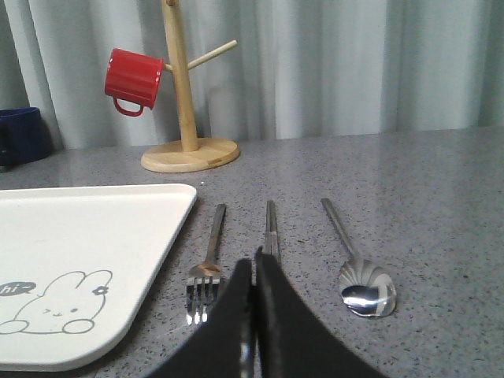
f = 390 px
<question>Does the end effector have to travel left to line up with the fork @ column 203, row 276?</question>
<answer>yes</answer>
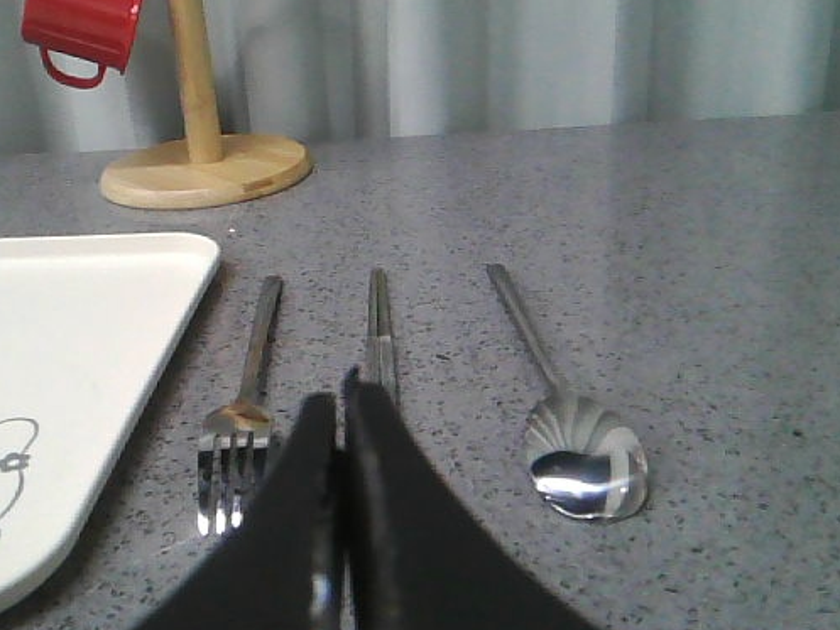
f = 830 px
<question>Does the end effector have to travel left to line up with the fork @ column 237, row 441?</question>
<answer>yes</answer>
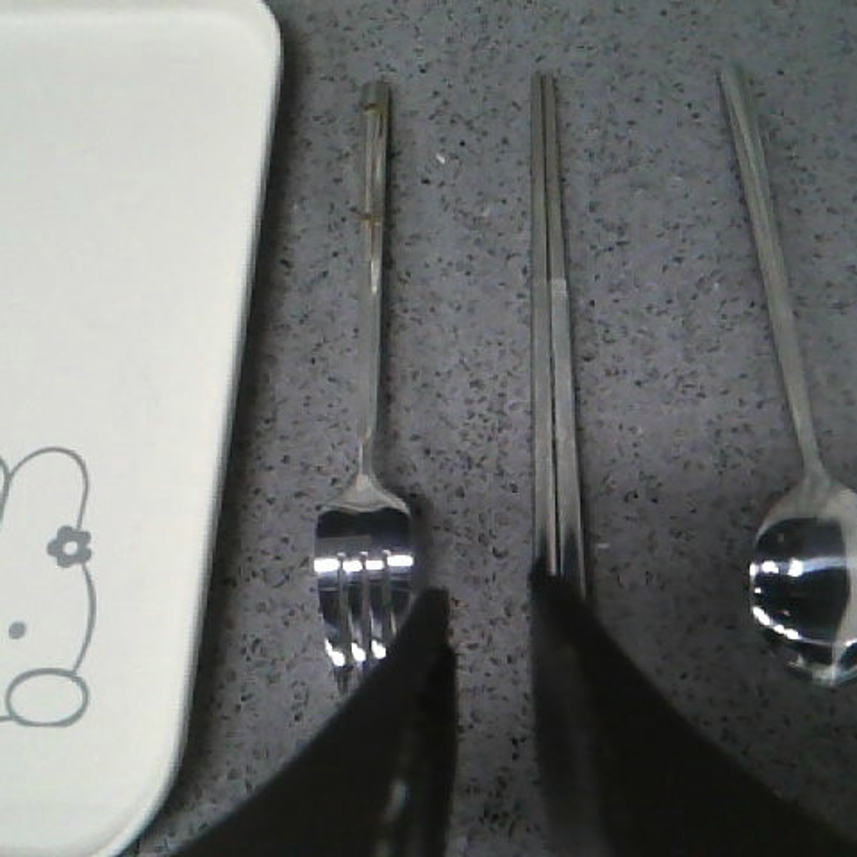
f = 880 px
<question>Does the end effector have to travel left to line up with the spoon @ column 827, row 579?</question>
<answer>no</answer>
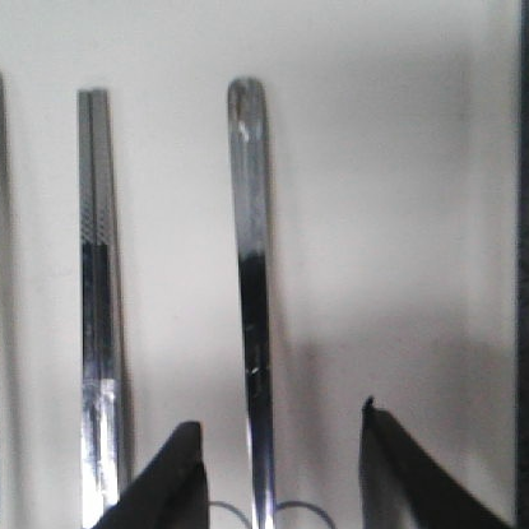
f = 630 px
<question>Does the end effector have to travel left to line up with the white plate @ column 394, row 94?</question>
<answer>no</answer>
